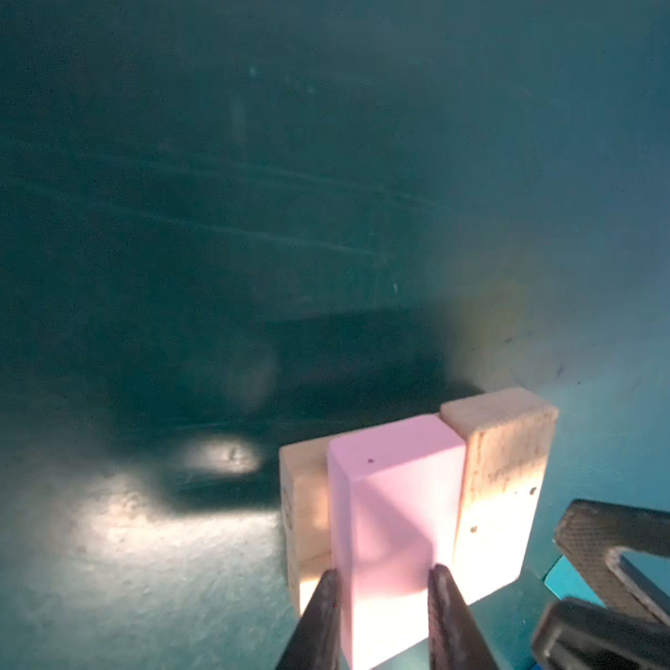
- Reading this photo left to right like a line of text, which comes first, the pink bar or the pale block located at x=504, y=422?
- The pink bar
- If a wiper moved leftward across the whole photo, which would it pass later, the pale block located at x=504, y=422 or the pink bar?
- The pink bar
